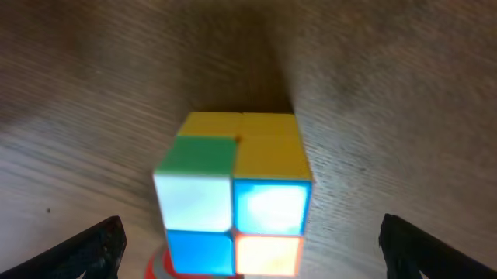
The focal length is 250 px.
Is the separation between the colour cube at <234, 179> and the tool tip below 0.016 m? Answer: Nope
